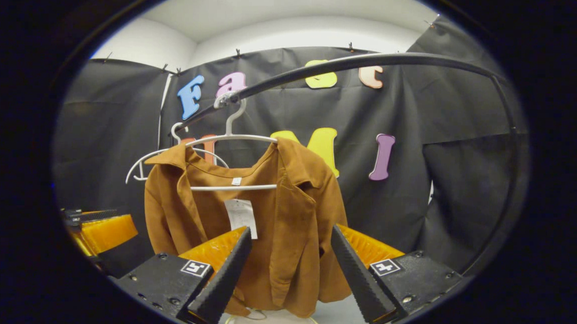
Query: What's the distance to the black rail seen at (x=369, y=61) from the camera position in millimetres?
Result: 118 mm
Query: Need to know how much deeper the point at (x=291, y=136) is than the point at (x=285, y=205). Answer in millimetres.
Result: 602 mm
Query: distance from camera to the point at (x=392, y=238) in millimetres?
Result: 792 mm
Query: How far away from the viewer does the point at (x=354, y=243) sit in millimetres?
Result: 103 mm
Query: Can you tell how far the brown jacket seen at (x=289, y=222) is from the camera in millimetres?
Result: 252 mm
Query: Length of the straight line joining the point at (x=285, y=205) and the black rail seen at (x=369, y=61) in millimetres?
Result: 253 mm
